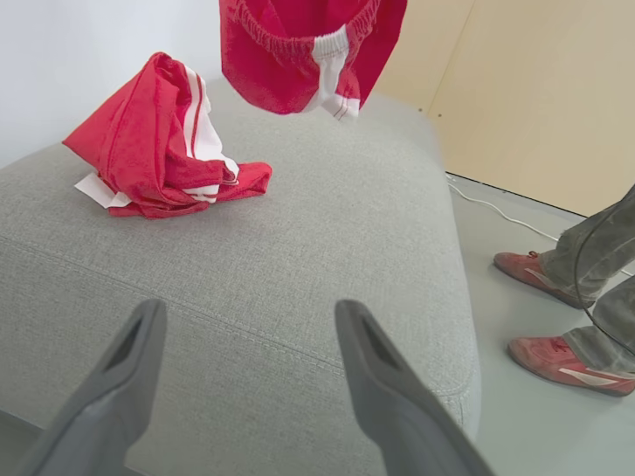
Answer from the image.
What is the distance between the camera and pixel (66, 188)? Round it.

Approx. 38 cm.

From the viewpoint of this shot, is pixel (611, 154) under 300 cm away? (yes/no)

Yes.

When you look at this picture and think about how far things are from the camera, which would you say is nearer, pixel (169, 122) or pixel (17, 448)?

Pixel (169, 122).

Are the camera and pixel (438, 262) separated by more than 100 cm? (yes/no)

No.

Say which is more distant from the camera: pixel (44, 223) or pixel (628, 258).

Pixel (628, 258).

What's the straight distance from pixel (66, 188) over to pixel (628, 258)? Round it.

Approx. 119 cm.

